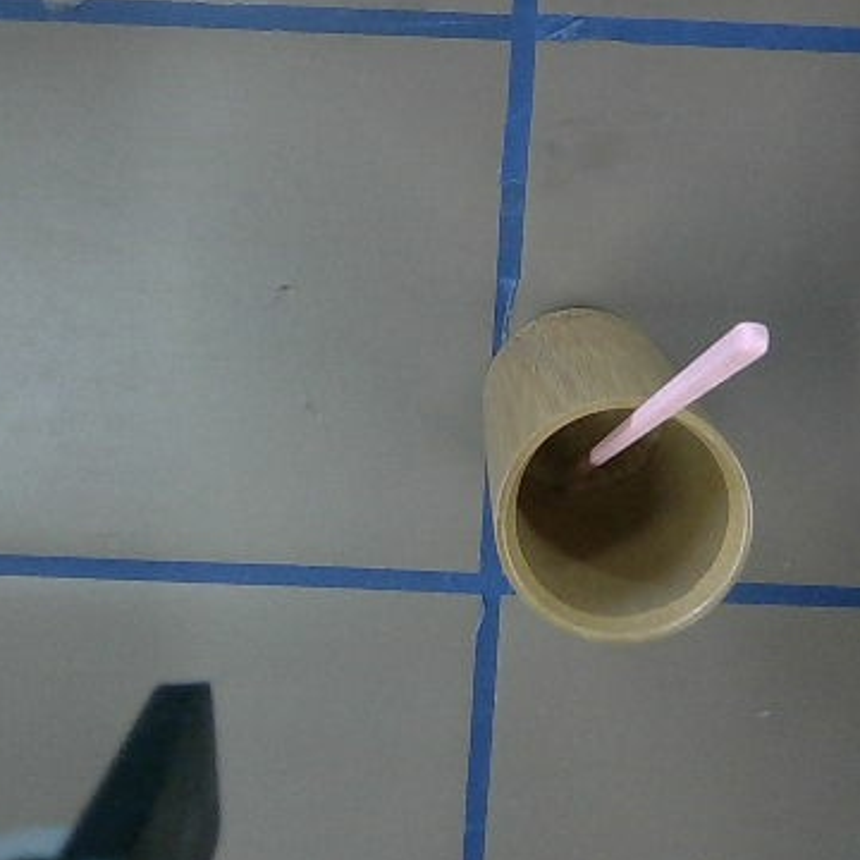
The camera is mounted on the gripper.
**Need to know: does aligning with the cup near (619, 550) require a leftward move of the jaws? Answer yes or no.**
No.

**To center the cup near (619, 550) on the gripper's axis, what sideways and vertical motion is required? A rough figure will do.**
Right by 2 in, down by 2 in.

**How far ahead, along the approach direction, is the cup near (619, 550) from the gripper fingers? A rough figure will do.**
9 in.

